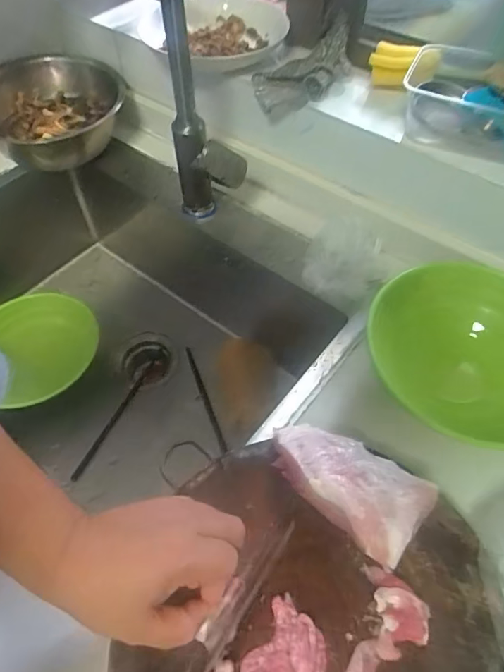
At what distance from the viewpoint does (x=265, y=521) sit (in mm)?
400

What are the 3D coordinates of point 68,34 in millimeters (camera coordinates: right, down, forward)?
(-303, -498, 739)

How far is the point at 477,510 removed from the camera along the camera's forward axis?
1.430ft

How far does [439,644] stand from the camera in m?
0.351

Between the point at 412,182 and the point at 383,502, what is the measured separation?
0.348 m

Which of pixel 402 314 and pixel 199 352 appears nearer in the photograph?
pixel 402 314

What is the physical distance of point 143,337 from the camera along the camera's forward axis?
2.626 feet

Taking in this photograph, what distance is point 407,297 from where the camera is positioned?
0.489m

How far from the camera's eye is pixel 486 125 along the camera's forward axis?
488mm

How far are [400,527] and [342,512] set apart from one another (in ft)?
0.136

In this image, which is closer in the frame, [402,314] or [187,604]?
[187,604]

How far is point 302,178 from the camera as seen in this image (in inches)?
24.83

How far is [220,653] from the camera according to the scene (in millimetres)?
348

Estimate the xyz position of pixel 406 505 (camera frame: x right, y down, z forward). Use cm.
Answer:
(11.3, 12.3, 36.1)

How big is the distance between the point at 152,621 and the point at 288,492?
13.9cm

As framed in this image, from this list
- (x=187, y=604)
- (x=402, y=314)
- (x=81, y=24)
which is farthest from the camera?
(x=81, y=24)

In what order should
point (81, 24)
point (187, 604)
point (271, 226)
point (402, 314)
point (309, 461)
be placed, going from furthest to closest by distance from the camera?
point (81, 24)
point (271, 226)
point (402, 314)
point (309, 461)
point (187, 604)

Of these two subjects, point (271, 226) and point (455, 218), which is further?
point (271, 226)

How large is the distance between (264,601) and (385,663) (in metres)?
0.089

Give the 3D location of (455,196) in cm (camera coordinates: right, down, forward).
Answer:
(22.3, -15.3, 50.7)

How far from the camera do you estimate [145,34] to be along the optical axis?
636 mm

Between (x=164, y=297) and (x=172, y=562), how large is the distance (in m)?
0.576

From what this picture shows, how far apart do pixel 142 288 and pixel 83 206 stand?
187 mm
